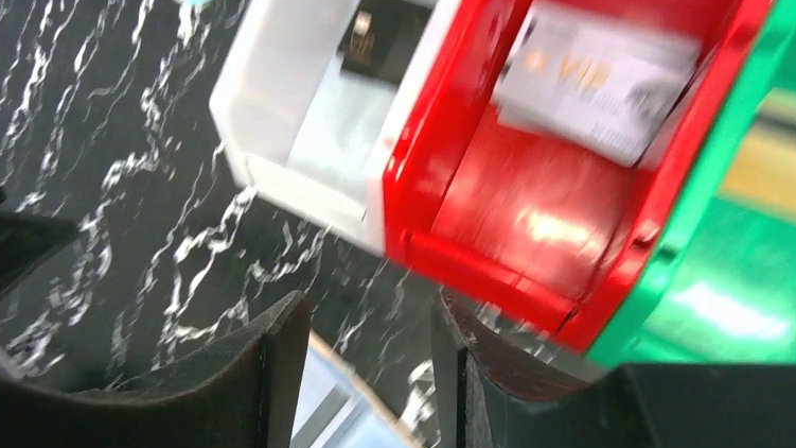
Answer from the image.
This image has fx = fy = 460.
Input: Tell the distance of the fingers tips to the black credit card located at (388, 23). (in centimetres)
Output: 23 cm in a straight line.
